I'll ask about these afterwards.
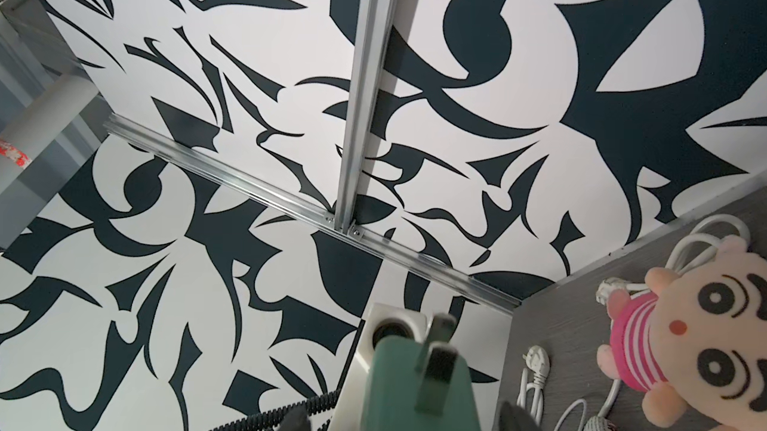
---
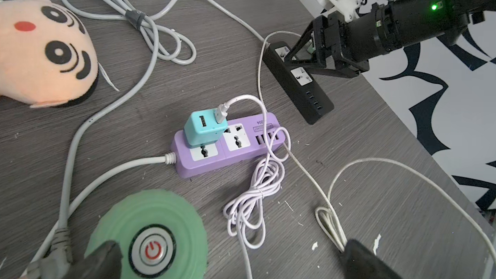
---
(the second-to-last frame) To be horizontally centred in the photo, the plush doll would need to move left.
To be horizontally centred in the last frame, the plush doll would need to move right.
